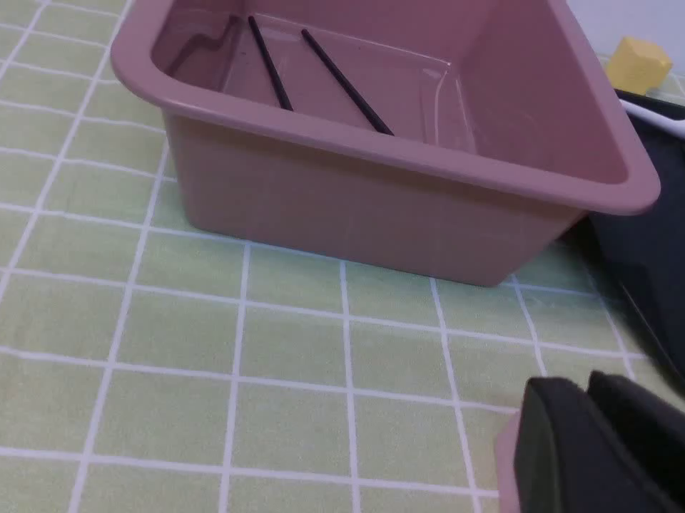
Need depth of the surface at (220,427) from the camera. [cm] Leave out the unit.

24.7

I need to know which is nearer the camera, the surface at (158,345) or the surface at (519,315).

surface at (158,345)

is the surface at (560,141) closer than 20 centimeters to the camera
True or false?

False.

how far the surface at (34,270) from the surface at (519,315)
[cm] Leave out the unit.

23.1

